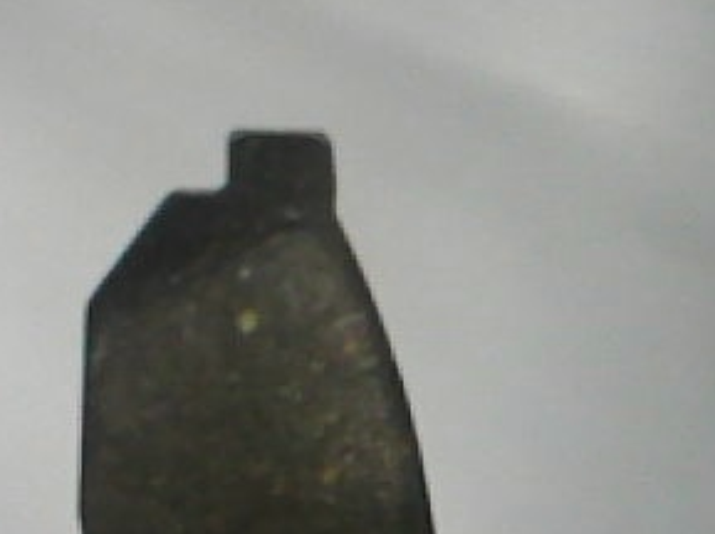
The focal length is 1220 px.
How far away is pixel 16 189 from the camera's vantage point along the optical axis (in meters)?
1.465

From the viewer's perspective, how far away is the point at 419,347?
134.8 cm

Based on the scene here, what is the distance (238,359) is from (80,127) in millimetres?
1483

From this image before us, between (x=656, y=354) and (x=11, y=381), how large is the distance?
708mm

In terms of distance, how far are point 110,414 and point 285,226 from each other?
2.6 cm

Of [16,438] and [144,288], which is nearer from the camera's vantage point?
[144,288]

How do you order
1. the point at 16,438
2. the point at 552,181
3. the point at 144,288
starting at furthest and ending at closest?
the point at 552,181 > the point at 16,438 > the point at 144,288

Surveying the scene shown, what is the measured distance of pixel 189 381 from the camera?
0.384 ft

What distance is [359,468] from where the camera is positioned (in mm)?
115

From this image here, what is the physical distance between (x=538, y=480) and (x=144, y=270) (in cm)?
117.3

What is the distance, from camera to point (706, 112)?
164.6 centimetres

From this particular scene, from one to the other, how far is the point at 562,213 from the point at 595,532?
17.26 inches

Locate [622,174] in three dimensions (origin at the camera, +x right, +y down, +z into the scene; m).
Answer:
(0.329, -0.115, 1.570)

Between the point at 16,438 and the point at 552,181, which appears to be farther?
the point at 552,181

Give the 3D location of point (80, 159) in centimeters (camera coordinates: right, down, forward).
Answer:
(-34.7, -13.4, 151.0)

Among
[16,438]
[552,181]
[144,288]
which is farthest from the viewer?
[552,181]

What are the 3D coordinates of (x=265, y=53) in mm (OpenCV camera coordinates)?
(-127, -290, 1671)

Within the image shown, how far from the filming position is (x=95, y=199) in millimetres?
1462

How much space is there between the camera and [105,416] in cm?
11.5

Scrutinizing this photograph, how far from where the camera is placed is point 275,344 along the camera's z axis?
118 mm

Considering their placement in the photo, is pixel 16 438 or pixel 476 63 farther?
pixel 476 63

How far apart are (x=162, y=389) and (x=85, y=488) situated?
1.2 cm

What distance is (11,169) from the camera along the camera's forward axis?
1485 millimetres
